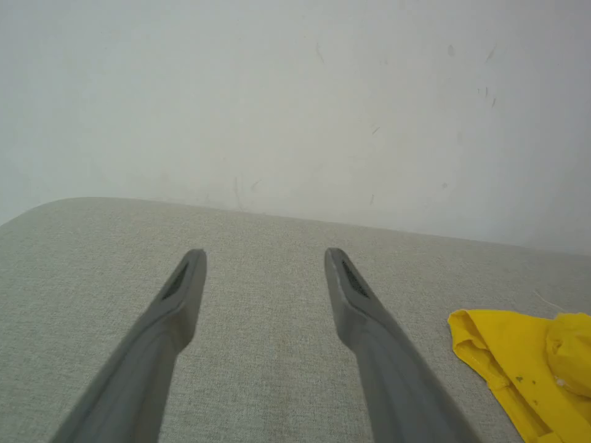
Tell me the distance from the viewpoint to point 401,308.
28.6 cm.
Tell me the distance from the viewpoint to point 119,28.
47.5 cm.
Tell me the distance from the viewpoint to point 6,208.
62.5 cm.
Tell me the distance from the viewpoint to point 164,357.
6.7 cm.
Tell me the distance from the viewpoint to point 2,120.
53.7 cm.
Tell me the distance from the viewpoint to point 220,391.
19.1 cm.
